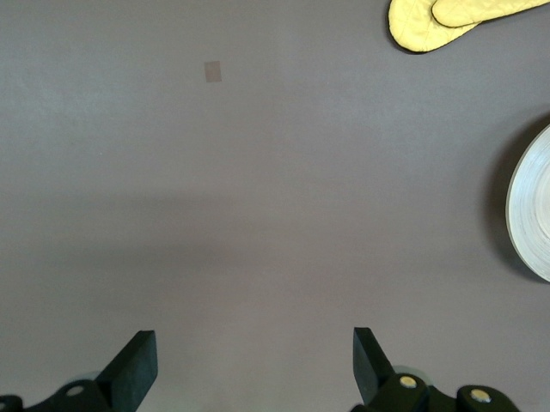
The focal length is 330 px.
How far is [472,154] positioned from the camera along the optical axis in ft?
1.723

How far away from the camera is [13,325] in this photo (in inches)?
23.25

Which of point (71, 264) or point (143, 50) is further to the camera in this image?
point (71, 264)

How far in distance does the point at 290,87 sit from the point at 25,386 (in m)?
0.719

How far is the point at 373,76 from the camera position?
503mm

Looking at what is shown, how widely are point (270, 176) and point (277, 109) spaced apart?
104mm

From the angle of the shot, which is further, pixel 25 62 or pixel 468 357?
pixel 468 357

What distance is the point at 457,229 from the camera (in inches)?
21.66

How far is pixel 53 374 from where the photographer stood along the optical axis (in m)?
0.611

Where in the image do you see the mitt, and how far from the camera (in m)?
[446,16], 0.468 m

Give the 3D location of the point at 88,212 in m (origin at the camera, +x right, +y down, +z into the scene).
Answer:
(-0.314, 0.004, 0.548)

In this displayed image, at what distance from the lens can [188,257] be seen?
22.16 inches

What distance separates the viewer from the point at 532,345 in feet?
1.942

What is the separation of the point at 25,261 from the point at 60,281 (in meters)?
0.067

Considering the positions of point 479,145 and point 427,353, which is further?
point 427,353

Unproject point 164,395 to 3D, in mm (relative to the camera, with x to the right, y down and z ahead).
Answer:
(-212, 348, 619)

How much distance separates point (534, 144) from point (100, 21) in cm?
66.3

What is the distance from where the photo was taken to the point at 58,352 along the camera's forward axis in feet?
1.973
